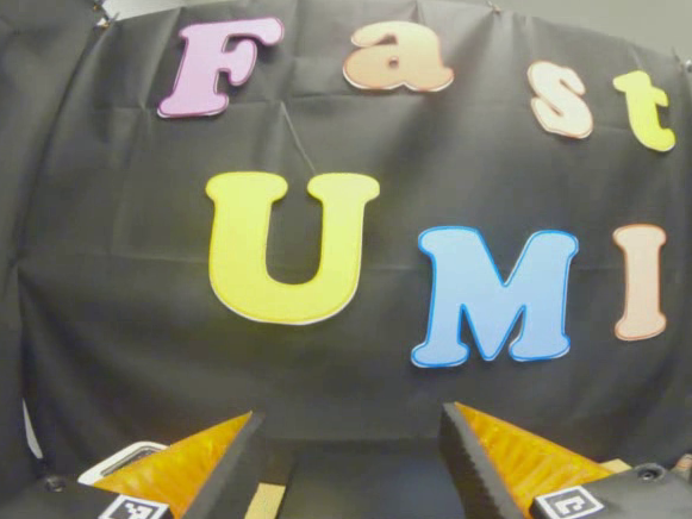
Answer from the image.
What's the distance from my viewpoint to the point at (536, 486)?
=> 0.081 m
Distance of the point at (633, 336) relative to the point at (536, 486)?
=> 0.896 m
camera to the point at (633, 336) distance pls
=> 0.703 m
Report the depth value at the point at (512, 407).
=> 0.703 m
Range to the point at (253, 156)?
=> 0.768 m
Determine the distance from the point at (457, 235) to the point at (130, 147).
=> 0.783 m
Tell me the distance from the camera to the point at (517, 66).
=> 0.774 m
